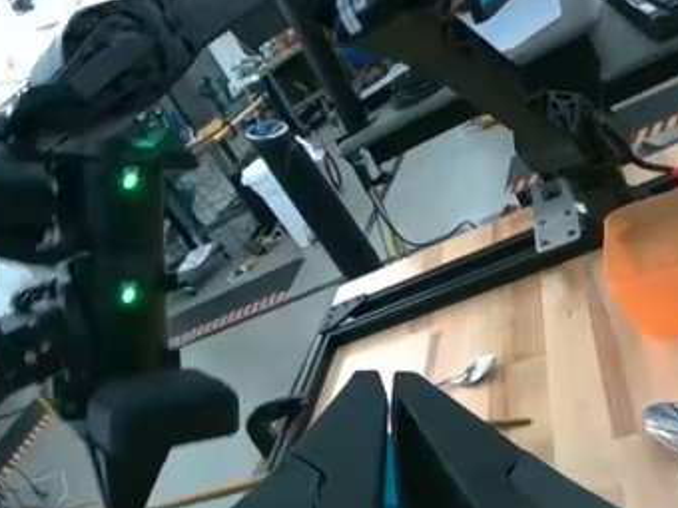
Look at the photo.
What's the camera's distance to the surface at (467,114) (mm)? Approximately 1049 mm.
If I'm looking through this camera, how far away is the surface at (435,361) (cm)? I'd say 67.8 cm.
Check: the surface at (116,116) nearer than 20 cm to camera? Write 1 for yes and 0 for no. 0
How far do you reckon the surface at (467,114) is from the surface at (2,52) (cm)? I get 510.1 cm.
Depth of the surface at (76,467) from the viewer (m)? About 3.122 m.
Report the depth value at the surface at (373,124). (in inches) Estimated at 44.3 in.
